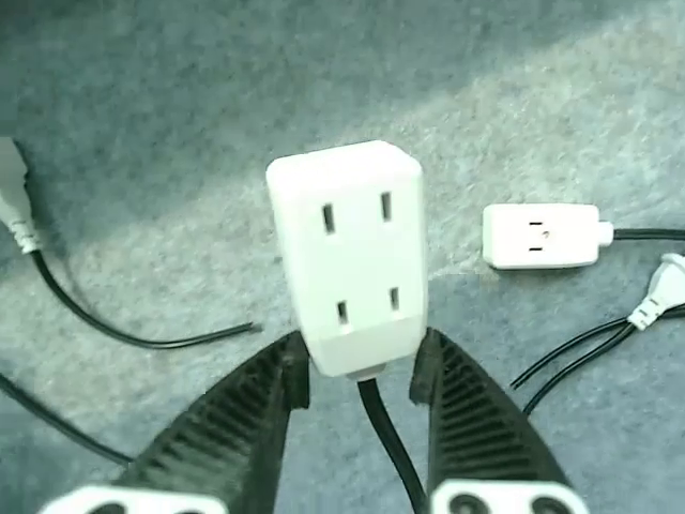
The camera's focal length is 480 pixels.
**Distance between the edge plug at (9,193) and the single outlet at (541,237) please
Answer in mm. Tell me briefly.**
Close to 251 millimetres.

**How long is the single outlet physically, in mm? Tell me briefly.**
Approximately 60 millimetres.

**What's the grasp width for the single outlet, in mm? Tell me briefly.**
Somewhere near 30 millimetres.

